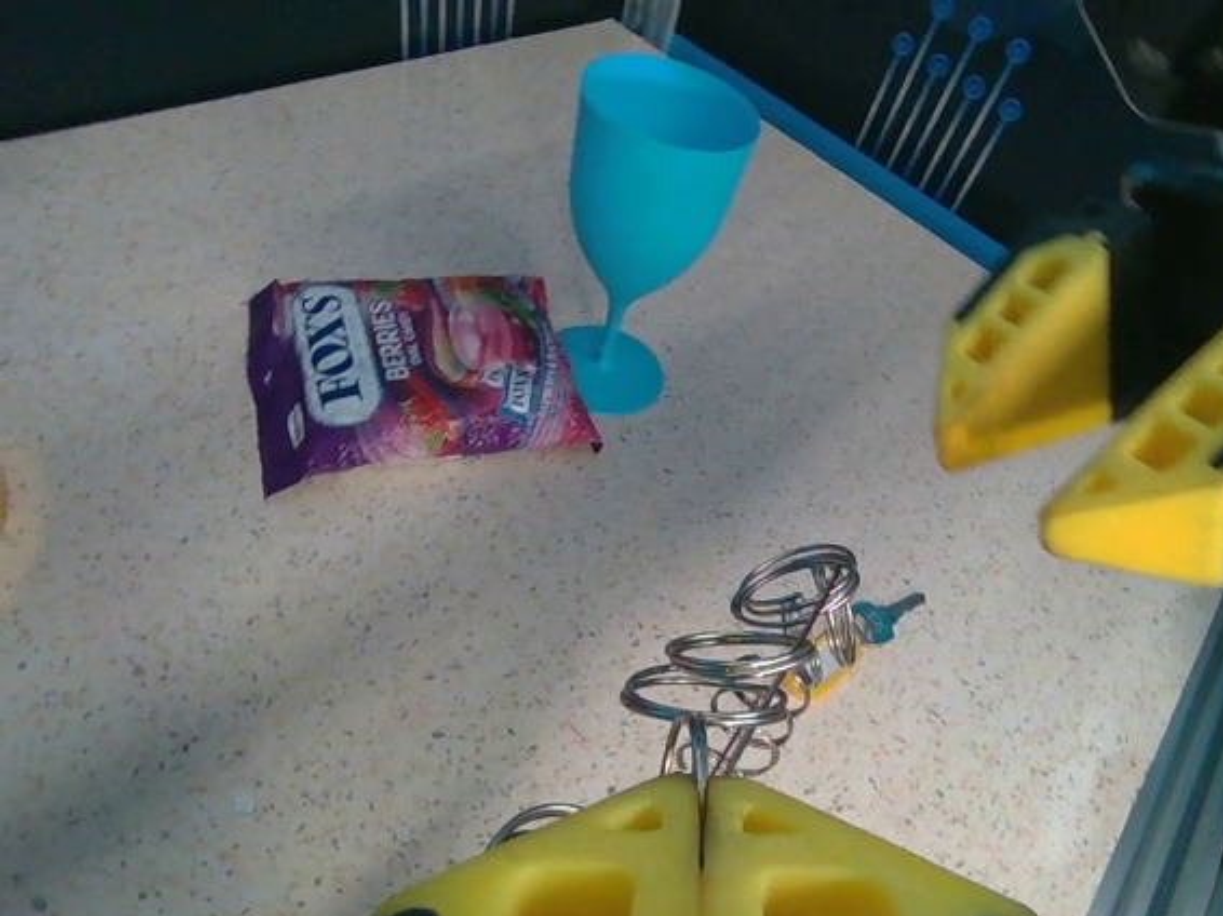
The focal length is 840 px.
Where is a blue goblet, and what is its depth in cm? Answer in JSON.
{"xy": [632, 193], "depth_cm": 36.9}
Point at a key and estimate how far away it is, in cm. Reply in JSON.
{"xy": [876, 621], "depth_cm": 43.6}
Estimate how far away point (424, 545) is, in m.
0.395
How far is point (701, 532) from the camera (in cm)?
44.3
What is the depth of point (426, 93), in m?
0.636
